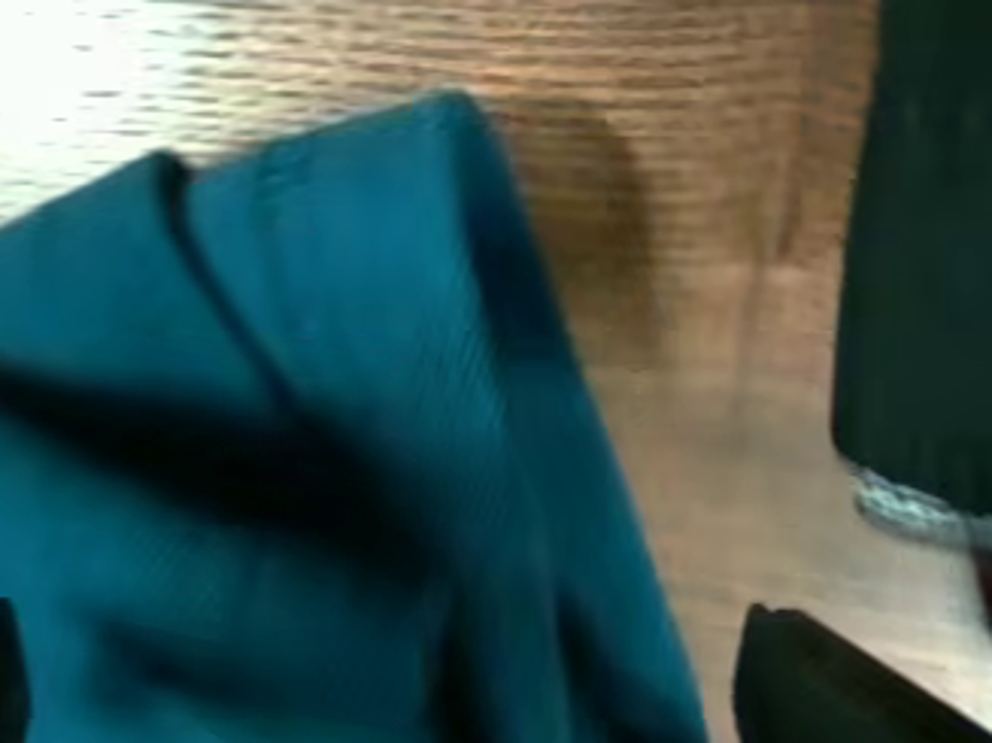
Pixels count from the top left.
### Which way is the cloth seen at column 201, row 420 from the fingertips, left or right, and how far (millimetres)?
left by 28

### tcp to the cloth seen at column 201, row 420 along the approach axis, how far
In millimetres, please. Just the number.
44

